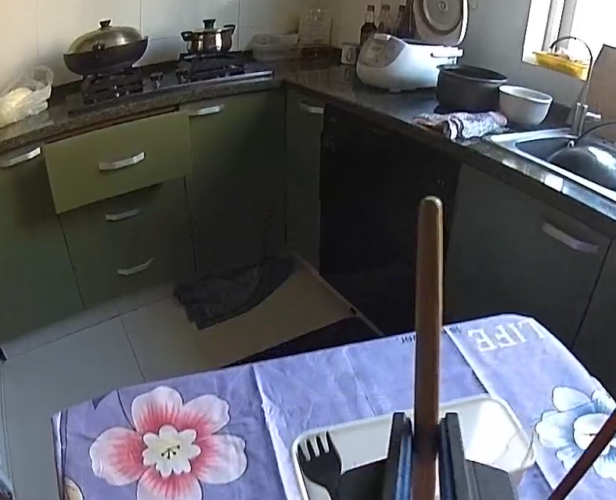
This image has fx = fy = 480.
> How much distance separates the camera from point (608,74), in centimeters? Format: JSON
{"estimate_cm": 113.9}
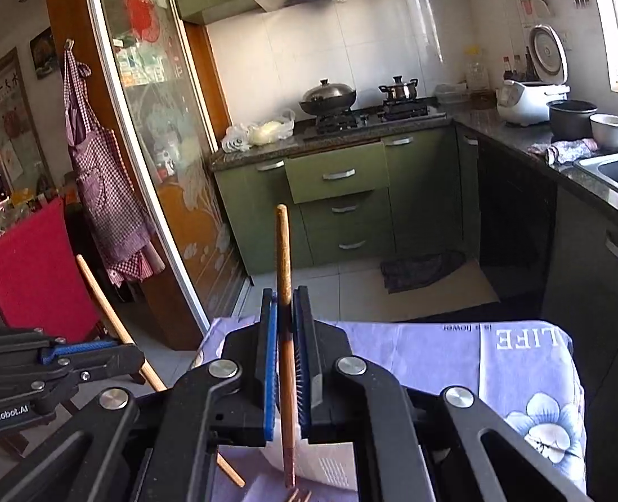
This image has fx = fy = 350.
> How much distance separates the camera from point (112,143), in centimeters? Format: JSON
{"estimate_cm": 112.3}
